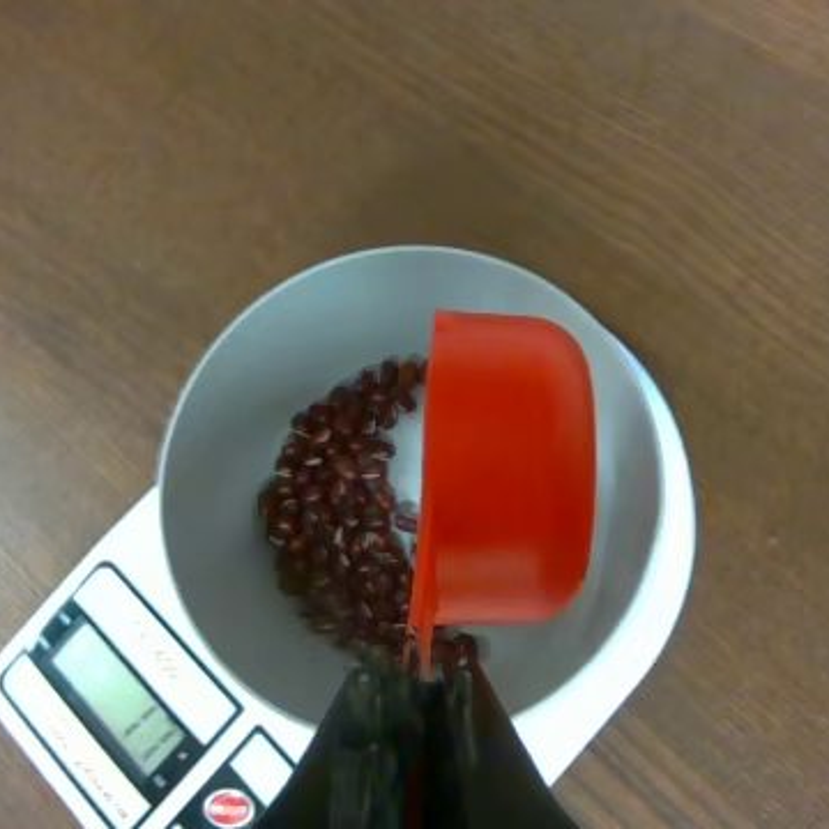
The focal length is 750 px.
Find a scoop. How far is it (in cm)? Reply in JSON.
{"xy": [510, 388], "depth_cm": 10.9}
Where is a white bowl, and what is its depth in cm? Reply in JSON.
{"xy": [339, 318], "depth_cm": 20.7}
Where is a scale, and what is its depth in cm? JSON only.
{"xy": [162, 749], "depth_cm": 22.8}
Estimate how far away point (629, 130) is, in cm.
29.6
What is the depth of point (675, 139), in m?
0.293
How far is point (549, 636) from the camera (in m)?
0.188
